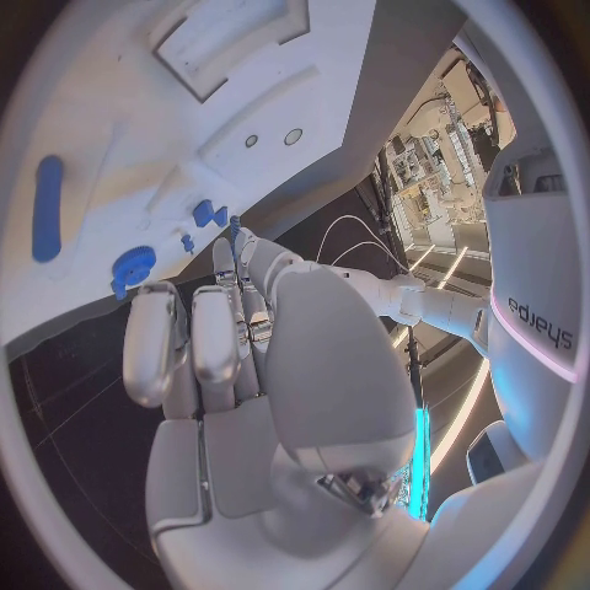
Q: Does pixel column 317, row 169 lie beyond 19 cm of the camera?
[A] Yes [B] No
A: [A] Yes
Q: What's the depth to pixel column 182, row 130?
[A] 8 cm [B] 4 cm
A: [A] 8 cm
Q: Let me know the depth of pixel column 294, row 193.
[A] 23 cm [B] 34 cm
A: [B] 34 cm
